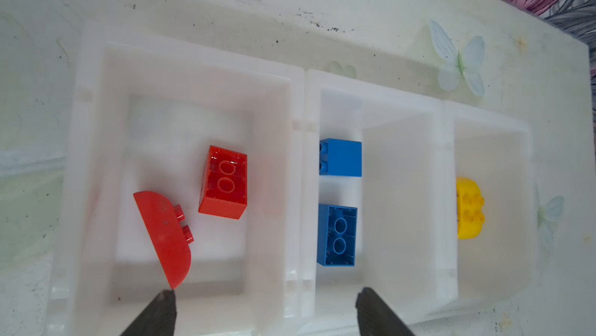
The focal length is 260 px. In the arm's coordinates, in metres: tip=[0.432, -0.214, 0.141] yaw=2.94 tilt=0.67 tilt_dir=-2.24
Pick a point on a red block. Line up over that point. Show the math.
Red block: pixel (224, 183)
Where the gripper would land: (213, 244)
Error right in the image ≈ 0.004 m
Error up in the image ≈ 0.046 m
Image right, in the arm's axes = (cos(yaw), sin(yaw)) = (cos(2.94), sin(2.94)) = (-0.980, 0.200)
Image up, in the arm's axes = (-sin(yaw), cos(yaw)) = (-0.200, -0.980)
Move = error right * image right + error up * image up = 0.004 * (-0.980, 0.200) + 0.046 * (-0.200, -0.980) = (-0.013, -0.044) m
Goal = tip + move = (0.432, -0.214) + (-0.013, -0.044) = (0.419, -0.258) m
Distance to move = sqrt((-0.013)^2 + (-0.044)^2) = 0.046 m
Lined up before the move (within 0.02 m)? 0.046 >= 0.02, so no
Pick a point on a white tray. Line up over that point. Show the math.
White tray: pixel (188, 56)
Where the gripper would land: (213, 244)
Error right in the image ≈ -0.027 m
Error up in the image ≈ 0.107 m
Image right, in the arm's axes = (cos(yaw), sin(yaw)) = (cos(2.94), sin(2.94)) = (-0.980, 0.200)
Image up, in the arm's axes = (-sin(yaw), cos(yaw)) = (-0.200, -0.980)
Move = error right * image right + error up * image up = -0.027 * (-0.980, 0.200) + 0.107 * (-0.200, -0.980) = (0.005, -0.110) m
Goal = tip + move = (0.432, -0.214) + (0.005, -0.110) = (0.437, -0.324) m
Distance to move = sqrt(0.005^2 + (-0.110)^2) = 0.110 m
Lined up before the move (within 0.02 m)? 0.110 >= 0.02, so no
